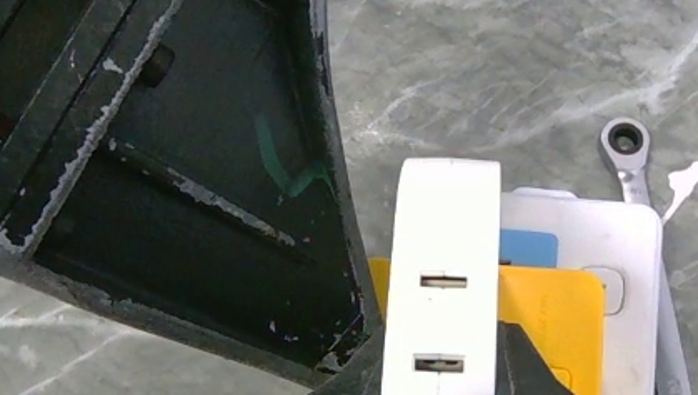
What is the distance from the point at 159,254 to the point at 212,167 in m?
0.02

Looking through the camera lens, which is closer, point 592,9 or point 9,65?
point 9,65

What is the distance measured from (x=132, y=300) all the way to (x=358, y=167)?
6.37 inches

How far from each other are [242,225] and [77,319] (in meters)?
0.16

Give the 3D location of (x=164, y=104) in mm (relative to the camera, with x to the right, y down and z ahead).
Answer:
(-29, -15, 127)

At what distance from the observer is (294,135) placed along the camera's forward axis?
0.14 m

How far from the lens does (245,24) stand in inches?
5.18

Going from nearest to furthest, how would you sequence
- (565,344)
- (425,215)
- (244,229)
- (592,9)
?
1. (425,215)
2. (244,229)
3. (565,344)
4. (592,9)

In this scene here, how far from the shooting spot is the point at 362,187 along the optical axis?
27.6 centimetres

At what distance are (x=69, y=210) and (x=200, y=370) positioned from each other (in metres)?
0.15

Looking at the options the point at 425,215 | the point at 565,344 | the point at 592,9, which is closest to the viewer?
the point at 425,215

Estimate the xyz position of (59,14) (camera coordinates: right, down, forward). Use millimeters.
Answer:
(-41, -26, 116)

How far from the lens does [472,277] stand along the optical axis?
10.7 cm

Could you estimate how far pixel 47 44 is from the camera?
0.12 meters

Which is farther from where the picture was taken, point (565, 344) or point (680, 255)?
point (680, 255)

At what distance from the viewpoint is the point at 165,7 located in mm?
116

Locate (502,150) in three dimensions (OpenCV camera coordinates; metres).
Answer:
(0.059, -0.018, 0.273)

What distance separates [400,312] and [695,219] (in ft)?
0.62

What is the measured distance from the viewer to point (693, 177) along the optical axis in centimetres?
25.7

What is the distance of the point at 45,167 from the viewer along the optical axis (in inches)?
4.38

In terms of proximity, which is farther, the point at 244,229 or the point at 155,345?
the point at 155,345

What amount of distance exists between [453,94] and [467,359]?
0.20m

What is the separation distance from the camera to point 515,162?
0.886 feet
